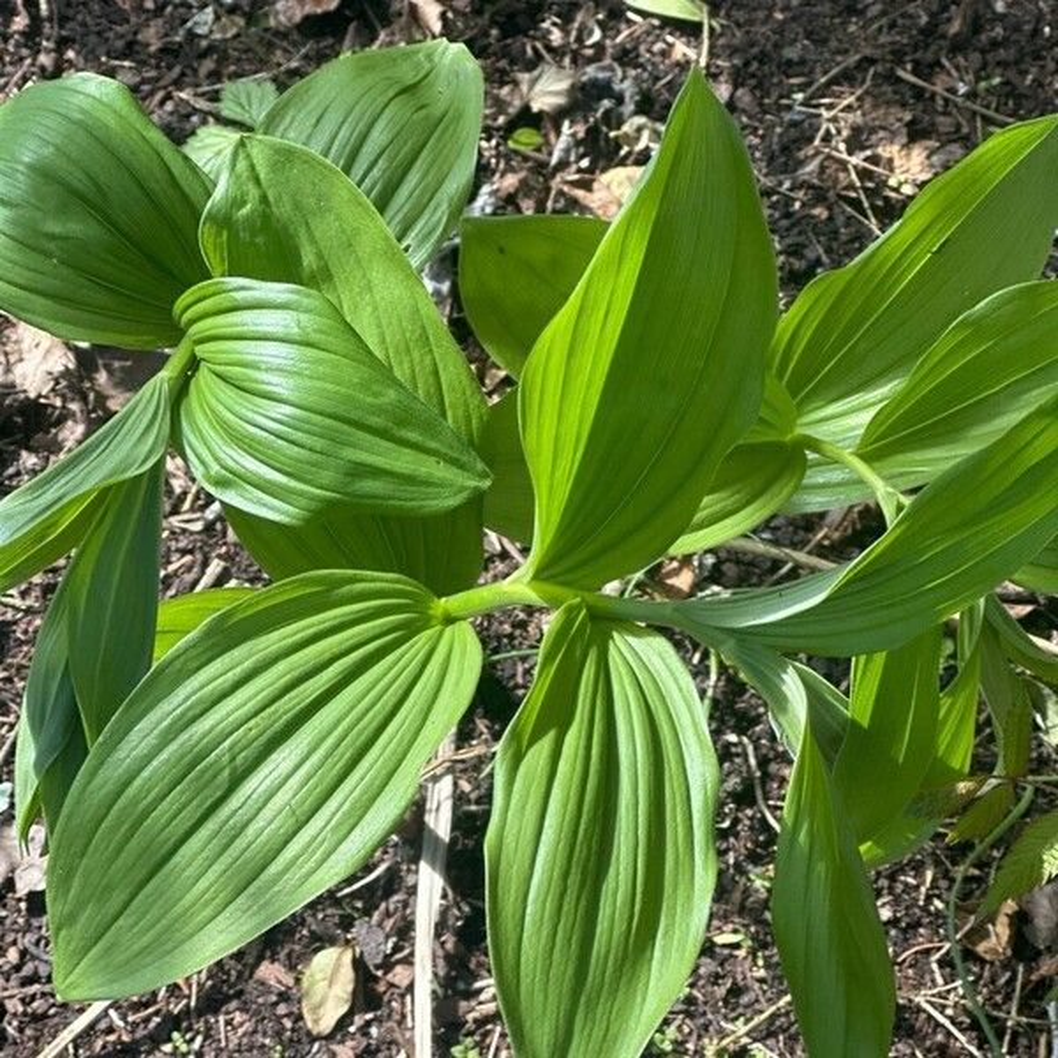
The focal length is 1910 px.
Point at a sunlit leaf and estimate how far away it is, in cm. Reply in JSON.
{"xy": [249, 776], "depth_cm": 50.8}
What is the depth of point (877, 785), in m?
0.571
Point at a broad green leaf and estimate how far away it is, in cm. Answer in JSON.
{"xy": [651, 358], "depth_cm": 51.7}
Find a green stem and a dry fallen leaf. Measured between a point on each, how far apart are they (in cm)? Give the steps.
Green stem: pixel (953, 924), depth: about 70.7 cm
Dry fallen leaf: pixel (327, 990), depth: about 71.3 cm
Gap in the image plane: about 23.4 cm
Depth gap = 71.3 - 70.7 = 0.6 cm
Total distance = sqrt(gap in the image plane^2 + depth gap^2) = sqrt(23.4^2 + 0.6^2) = 23.4 cm
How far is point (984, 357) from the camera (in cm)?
58.2
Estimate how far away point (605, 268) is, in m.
0.501
